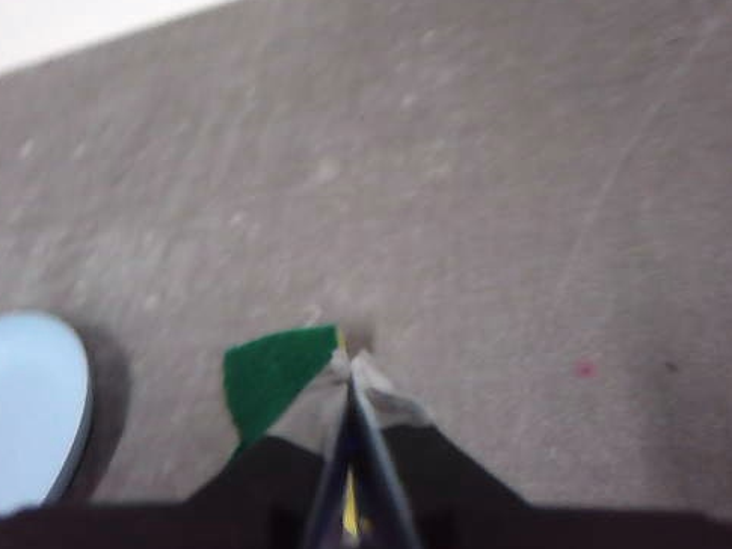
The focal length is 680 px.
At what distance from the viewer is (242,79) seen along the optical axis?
0.623m

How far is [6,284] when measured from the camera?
1.775ft

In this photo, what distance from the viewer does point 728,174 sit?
0.371 m

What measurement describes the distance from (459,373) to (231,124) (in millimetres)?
334

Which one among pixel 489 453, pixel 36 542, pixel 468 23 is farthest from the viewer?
pixel 468 23

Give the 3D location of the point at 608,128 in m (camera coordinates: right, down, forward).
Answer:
(0.151, -0.091, 0.423)

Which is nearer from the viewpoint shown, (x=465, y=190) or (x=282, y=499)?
(x=282, y=499)

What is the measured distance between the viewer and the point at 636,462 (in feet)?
0.974

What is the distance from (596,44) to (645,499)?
322 millimetres

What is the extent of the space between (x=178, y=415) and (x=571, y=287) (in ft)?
0.761

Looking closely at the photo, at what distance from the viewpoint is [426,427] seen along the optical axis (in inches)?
4.00

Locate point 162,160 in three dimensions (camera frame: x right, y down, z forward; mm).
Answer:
(-176, -98, 580)

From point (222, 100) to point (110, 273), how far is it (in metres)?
0.199

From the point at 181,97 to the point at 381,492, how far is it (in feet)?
1.993

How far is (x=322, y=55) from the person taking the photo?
0.601m

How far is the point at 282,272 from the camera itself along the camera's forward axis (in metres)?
0.442

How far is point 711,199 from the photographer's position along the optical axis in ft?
1.197

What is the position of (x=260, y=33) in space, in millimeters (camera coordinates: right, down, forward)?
(-106, -242, 670)

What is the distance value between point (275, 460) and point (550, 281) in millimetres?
299

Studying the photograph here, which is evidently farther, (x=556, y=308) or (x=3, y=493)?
(x=3, y=493)

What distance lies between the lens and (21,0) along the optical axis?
76.4 centimetres

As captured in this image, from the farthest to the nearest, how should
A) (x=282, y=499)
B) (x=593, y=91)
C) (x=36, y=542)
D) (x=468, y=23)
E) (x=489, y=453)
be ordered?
(x=468, y=23), (x=593, y=91), (x=489, y=453), (x=282, y=499), (x=36, y=542)

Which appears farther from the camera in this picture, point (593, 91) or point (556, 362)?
point (593, 91)
